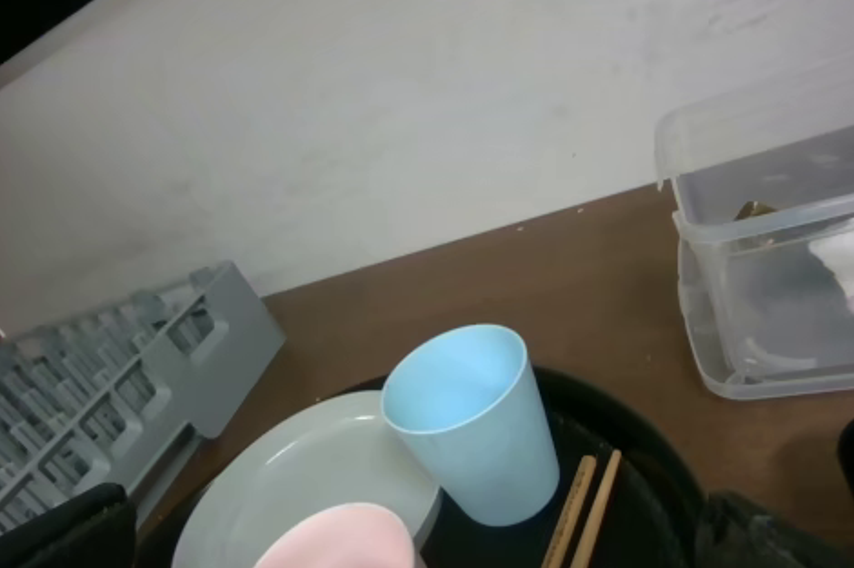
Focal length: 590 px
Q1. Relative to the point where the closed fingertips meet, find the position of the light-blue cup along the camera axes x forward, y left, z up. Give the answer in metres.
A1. [0.182, -0.036, -0.048]

